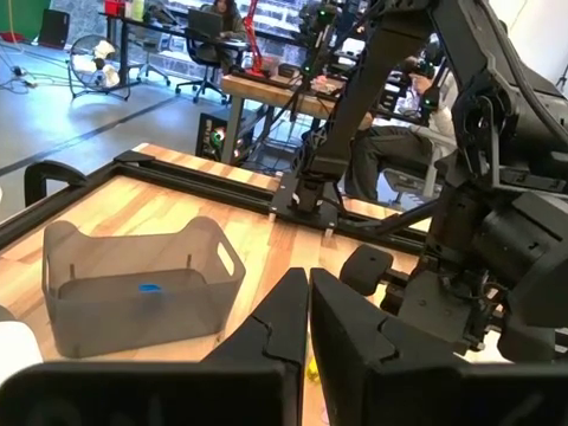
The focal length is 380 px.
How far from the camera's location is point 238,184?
0.775 m

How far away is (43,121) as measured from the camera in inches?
122.88

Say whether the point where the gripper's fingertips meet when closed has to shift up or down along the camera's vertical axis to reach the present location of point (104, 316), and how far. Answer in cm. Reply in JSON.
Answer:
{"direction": "down", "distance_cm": 7.7}

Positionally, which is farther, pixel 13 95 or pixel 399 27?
pixel 13 95

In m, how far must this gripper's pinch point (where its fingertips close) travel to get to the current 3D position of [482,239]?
0.218

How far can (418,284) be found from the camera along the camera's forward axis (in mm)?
325

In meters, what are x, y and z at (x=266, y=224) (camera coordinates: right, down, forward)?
(-0.032, 0.021, 0.692)

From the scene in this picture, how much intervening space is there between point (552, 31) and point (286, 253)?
4.410m

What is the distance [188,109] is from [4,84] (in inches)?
70.76

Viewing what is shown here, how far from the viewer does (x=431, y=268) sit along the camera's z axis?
33.0 centimetres

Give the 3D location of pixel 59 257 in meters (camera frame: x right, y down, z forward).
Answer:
(-0.253, 0.050, 0.423)

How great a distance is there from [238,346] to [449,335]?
275 mm

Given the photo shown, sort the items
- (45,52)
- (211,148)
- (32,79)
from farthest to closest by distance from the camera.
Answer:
1. (45,52)
2. (32,79)
3. (211,148)

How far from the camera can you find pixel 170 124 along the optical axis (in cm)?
371.2

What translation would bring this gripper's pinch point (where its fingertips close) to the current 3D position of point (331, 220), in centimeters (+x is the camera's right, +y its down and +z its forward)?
(8.1, -0.6, 60.4)

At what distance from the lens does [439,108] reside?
211.8 centimetres

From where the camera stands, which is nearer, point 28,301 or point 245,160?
point 28,301

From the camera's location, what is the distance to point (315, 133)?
0.650 metres

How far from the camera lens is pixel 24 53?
439.1 cm

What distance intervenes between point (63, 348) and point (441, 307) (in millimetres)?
345

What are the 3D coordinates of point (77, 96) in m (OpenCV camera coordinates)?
(-2.111, -1.190, 3.846)

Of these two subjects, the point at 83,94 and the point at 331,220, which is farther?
the point at 83,94

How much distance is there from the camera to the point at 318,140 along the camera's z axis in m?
0.636

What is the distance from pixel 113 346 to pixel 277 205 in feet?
1.330

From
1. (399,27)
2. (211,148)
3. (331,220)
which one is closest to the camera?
(399,27)

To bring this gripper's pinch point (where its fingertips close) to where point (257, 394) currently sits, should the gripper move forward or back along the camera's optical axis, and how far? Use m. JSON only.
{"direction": "back", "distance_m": 0.074}

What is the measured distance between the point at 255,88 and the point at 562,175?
1793 mm
